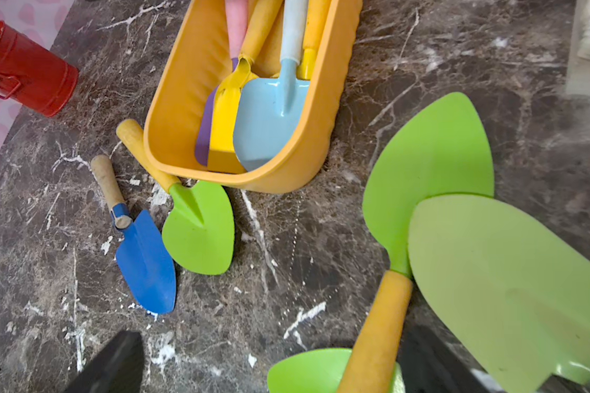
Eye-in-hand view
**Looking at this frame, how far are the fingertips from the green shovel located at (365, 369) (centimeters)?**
11.8 centimeters.

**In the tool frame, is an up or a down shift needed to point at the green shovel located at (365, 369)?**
Down.

